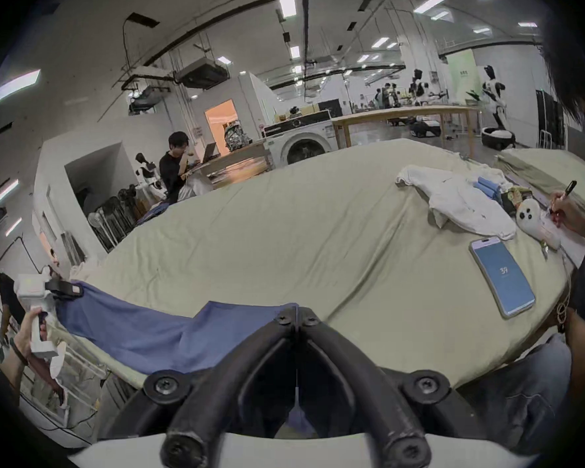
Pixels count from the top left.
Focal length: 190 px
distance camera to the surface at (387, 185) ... 50 centimetres.
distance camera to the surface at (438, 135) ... 289 centimetres.
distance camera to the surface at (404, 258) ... 28 centimetres.
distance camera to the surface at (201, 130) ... 563 centimetres.
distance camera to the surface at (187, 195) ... 183 centimetres.
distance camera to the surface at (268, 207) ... 63 centimetres.
